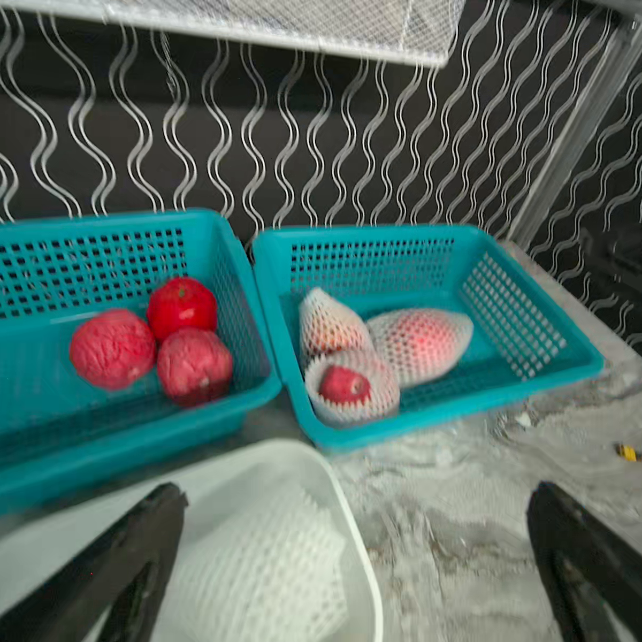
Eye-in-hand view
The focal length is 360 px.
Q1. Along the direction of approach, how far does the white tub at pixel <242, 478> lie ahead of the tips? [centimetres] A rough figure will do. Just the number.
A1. 14

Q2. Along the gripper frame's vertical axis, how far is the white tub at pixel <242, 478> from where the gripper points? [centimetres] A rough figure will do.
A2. 16 down

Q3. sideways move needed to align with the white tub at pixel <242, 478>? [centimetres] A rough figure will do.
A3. 9 to the left

